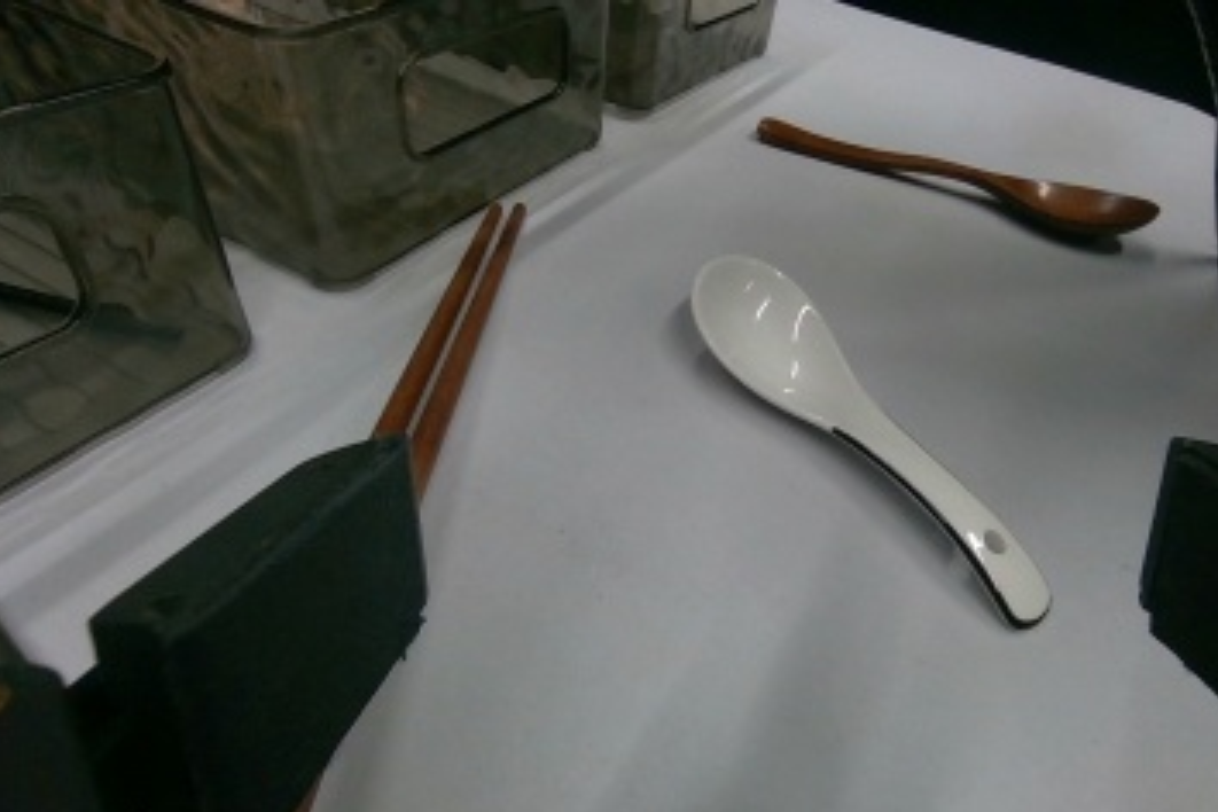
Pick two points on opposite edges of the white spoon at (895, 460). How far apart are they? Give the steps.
Physical size ≈ 13.4 cm
Edges: (704, 269), (1047, 612)
Size in pixels = √((1047 − 704)² + (612 − 269)²) = 485 px
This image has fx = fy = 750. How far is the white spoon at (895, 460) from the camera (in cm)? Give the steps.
Depth = focal length × physical size / size in pixels = 750 × 13.4 / 485 = 20.7 cm
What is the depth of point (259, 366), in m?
0.202
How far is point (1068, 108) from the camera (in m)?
0.455
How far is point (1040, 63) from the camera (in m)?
0.508
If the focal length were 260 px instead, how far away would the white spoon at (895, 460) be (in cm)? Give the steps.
Depth = focal length × physical size / size in pixels = 260 × 13.4 / 485 = 7.2 cm
